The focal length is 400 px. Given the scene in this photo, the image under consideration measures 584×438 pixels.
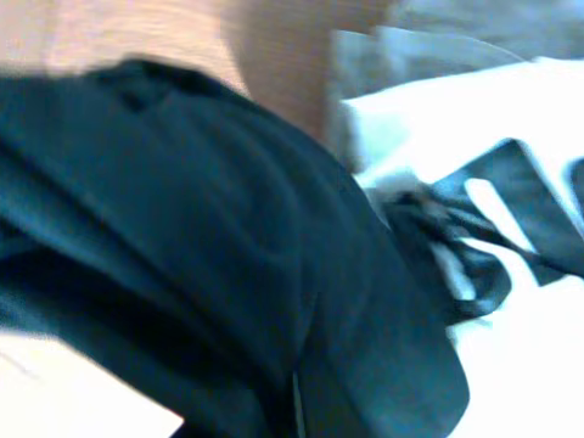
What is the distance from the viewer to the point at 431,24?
0.906 ft

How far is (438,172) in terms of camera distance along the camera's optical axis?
19.9cm

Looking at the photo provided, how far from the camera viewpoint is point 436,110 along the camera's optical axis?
0.208m

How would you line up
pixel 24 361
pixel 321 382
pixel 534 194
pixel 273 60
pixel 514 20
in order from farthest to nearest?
1. pixel 24 361
2. pixel 273 60
3. pixel 514 20
4. pixel 534 194
5. pixel 321 382

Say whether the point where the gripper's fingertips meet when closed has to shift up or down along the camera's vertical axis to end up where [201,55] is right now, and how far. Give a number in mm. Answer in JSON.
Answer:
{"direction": "up", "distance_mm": 179}

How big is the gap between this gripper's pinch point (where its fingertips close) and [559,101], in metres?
0.197

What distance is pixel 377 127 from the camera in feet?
0.712

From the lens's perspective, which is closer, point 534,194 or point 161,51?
point 534,194

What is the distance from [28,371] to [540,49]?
0.561 meters

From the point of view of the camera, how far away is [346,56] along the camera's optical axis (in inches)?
11.02

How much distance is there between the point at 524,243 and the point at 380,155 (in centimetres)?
8.2

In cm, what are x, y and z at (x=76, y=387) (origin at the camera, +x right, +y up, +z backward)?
(-23.4, -18.3, -40.8)

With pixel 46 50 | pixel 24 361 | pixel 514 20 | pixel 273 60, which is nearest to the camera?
pixel 514 20

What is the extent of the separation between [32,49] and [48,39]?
21mm

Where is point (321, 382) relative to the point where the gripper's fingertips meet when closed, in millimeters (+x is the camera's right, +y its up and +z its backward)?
(13, 5, 24)

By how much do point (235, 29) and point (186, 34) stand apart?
0.047 meters

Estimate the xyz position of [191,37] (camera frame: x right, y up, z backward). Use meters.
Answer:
(-0.090, 0.162, -0.345)

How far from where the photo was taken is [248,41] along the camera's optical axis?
33.3cm

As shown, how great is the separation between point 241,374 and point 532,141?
0.612 ft

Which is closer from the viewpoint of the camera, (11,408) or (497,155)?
(497,155)

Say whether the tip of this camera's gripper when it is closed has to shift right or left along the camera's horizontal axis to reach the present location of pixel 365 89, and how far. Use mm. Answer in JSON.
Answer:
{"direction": "right", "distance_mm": 57}

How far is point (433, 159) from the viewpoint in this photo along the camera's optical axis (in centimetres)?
19.9

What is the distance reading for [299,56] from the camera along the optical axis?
0.323 metres

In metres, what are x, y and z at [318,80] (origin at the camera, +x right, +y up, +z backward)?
(0.020, 0.111, -0.321)

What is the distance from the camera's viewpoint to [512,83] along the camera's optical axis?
0.207 meters

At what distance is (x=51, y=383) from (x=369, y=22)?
1.573ft

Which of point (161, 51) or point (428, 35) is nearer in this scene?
point (428, 35)
